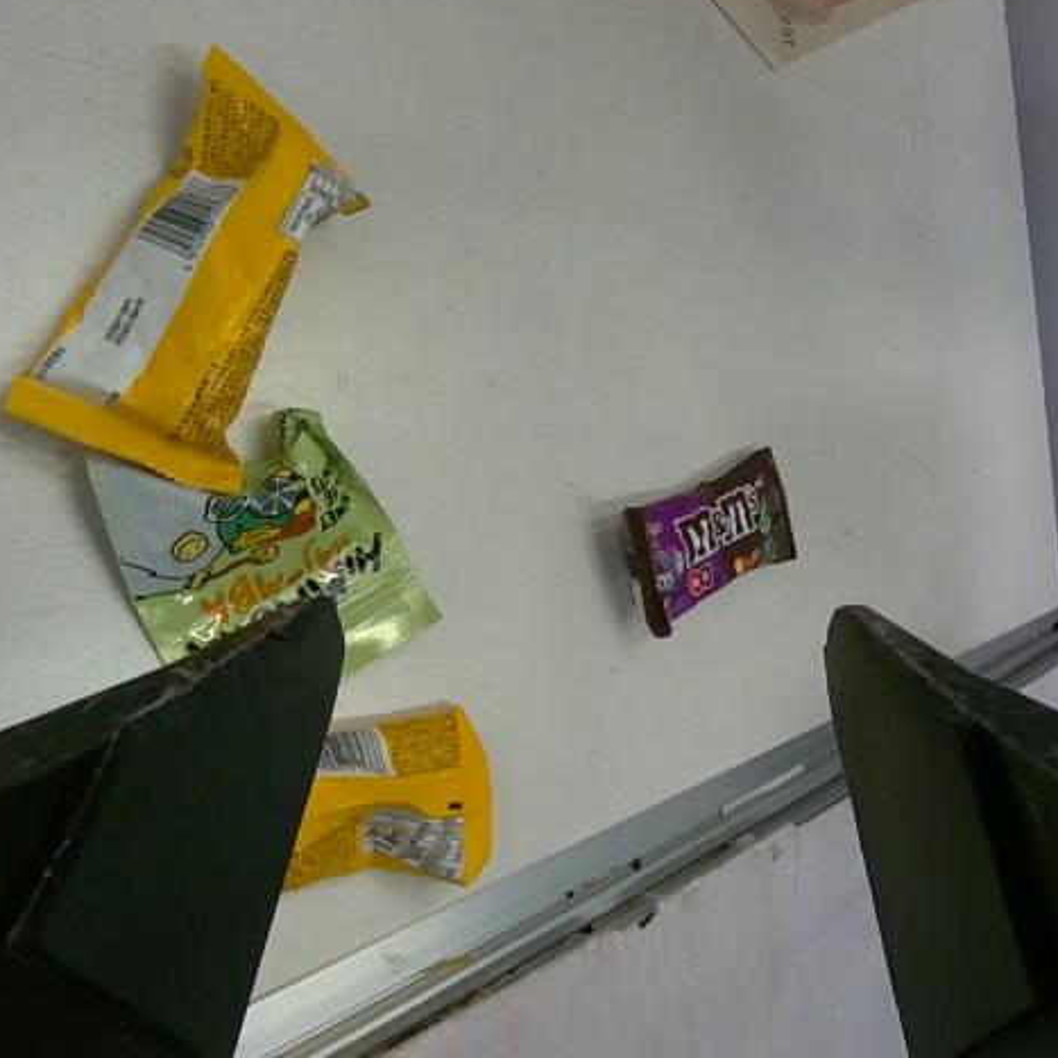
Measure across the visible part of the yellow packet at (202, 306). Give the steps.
Actual size ≈ 11.6 cm
Edges: (115, 453), (306, 132)
Size in the image = √((306 - 115)² + (453 - 132)²) = 374 px
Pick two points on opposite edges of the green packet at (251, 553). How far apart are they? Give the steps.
Actual size ≈ 8.5 cm
Edges: (133, 593), (384, 509)
Size in the image = √((384 - 133)² + (593 - 509)²) = 265 px
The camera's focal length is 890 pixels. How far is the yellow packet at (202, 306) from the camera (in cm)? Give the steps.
Distance from the camera = focal length × actual size / size in the image = 890 × 11.6 / 374 = 27.6 cm
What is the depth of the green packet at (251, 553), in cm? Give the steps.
Distance from the camera = focal length × actual size / size in the image = 890 × 8.5 / 265 = 28.5 cm
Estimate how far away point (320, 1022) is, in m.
0.306
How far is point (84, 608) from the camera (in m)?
0.260
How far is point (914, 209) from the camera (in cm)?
61.5
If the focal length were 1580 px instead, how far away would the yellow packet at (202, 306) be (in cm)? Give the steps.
Distance from the camera = focal length × actual size / size in the image = 1580 × 11.6 / 374 = 49.0 cm
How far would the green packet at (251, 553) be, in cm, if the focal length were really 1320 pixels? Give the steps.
Distance from the camera = focal length × actual size / size in the image = 1320 × 8.5 / 265 = 42.3 cm
